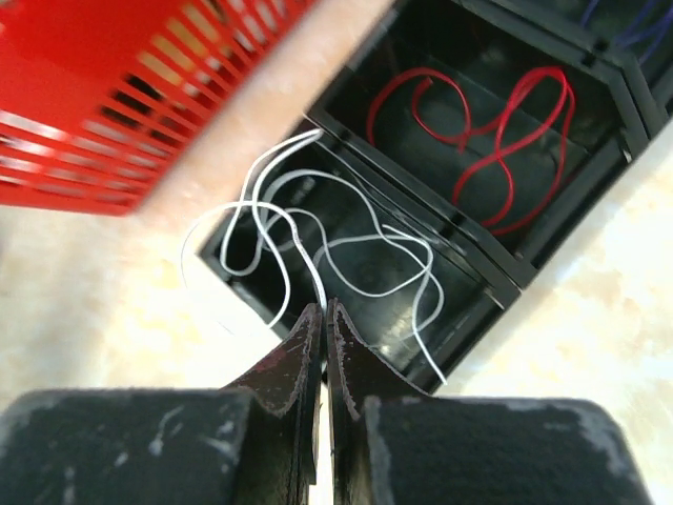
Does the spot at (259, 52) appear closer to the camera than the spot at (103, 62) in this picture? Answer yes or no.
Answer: No.
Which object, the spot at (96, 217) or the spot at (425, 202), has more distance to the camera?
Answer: The more distant is the spot at (96, 217).
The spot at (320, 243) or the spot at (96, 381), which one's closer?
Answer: The spot at (320, 243) is in front.
